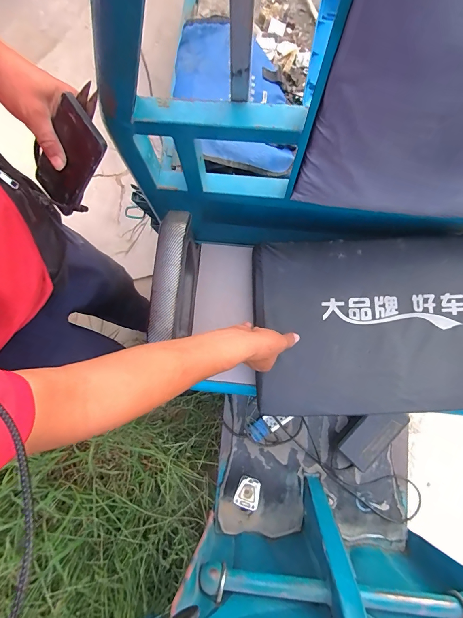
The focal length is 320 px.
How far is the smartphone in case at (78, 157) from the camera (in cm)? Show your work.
Edges: (90, 83), (53, 203)
True size ≈ 17.4 cm
Size in pixels = √((90 - 53)² + (203 - 83)²) = 126 px
Depth = focal length × true size / size in pixels = 320 × 17.4 / 126 = 44.2 cm
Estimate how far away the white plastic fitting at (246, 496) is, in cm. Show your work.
Edges: (253, 478), (243, 510)
True size ≈ 9.8 cm
Size in pixels = √((253 - 243)² + (510 - 478)²) = 34 px
Depth = focal length × true size / size in pixels = 320 × 9.8 / 34 = 92.2 cm
